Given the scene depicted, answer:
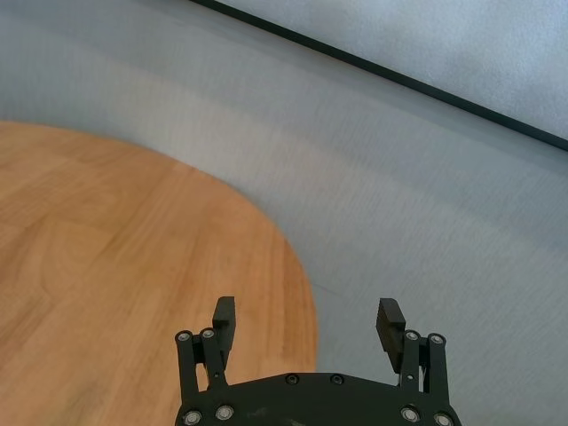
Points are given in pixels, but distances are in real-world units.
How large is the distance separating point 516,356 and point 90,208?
0.689 m

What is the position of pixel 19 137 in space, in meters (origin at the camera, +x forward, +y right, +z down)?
(0.490, -0.375, -0.110)

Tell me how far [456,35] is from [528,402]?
2.046 feet

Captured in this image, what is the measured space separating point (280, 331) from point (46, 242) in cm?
24.5

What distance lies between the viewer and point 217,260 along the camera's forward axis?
15.93 inches

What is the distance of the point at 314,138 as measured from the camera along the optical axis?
52.4 centimetres

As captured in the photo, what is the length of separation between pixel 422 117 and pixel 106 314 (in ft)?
1.441

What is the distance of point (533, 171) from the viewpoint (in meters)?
0.463

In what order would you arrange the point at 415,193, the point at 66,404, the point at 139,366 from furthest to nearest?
the point at 415,193
the point at 139,366
the point at 66,404

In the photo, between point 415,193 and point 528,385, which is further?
point 528,385

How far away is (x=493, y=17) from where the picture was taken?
397 mm

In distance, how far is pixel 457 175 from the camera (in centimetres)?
49.0

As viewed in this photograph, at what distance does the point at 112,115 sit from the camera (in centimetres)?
59.6

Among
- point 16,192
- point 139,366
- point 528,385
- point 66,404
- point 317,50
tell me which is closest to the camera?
point 66,404

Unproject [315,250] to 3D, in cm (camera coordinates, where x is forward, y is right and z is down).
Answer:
(60.0, 5.4, 6.1)

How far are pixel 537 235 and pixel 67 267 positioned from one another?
0.589m

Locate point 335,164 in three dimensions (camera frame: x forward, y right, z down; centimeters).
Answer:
(53.1, 7.7, -7.6)

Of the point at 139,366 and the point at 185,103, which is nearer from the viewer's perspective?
the point at 139,366

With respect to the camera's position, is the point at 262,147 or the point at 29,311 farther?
the point at 262,147

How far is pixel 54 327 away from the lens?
26.9cm

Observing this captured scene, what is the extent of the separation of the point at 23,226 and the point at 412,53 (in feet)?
1.571

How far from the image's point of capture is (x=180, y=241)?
0.411 meters

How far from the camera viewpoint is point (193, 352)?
0.132 metres
